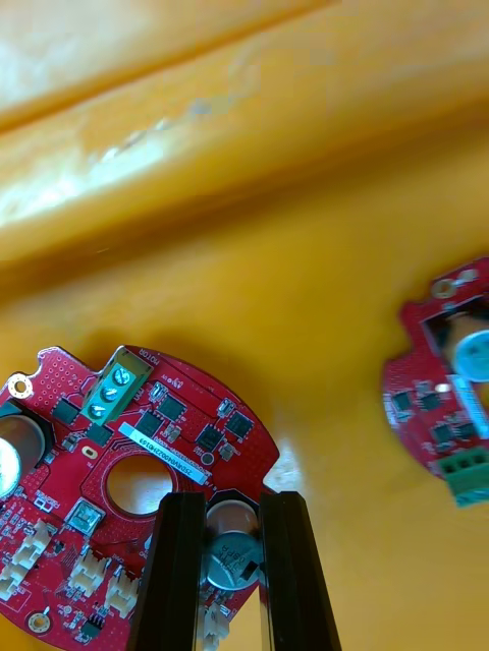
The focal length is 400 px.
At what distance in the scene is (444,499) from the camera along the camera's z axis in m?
0.15

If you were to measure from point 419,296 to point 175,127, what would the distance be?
87 millimetres

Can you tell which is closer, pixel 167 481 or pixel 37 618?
pixel 37 618

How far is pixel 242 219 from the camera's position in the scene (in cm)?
11.6

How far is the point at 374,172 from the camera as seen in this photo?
112 millimetres

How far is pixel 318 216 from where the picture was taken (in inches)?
4.56

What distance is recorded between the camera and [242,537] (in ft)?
0.32

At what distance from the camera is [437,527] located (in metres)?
0.15

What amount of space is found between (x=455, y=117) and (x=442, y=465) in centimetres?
11.0

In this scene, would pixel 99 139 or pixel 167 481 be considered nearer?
pixel 99 139

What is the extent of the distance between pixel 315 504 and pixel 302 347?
0.06m

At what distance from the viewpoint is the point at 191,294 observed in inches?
4.82

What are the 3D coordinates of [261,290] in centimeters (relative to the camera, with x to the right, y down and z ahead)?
(0.8, -0.8, 12.2)

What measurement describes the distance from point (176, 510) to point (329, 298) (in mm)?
73

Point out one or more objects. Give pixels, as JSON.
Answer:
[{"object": "round red circuit board", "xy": [123, 458]}]

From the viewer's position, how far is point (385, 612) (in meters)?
0.16

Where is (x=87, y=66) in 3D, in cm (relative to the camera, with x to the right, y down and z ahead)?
(-3.9, -6.5, 10.4)
